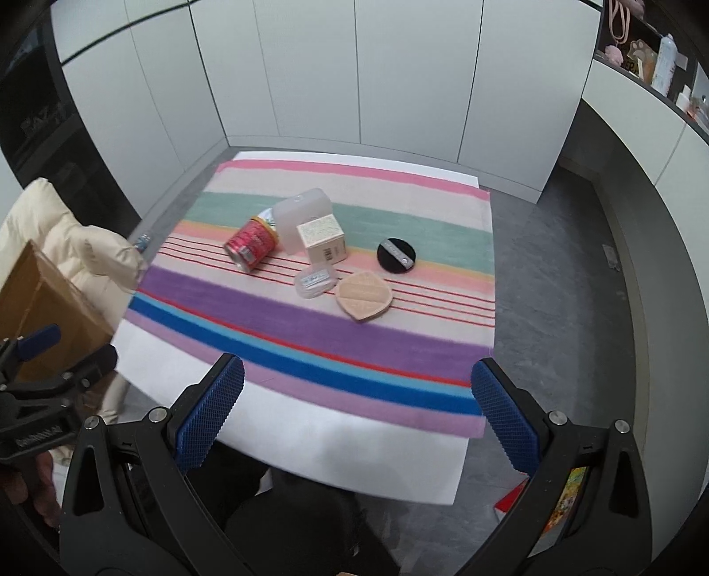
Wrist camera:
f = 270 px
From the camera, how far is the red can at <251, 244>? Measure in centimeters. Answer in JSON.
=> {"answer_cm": 34}
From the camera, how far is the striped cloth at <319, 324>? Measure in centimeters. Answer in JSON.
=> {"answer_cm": 33}
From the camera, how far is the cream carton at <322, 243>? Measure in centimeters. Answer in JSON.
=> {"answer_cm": 34}
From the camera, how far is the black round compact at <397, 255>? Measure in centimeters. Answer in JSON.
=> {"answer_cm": 36}
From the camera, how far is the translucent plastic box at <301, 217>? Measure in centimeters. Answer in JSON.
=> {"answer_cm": 35}
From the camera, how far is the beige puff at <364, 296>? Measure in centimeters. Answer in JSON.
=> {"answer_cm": 33}
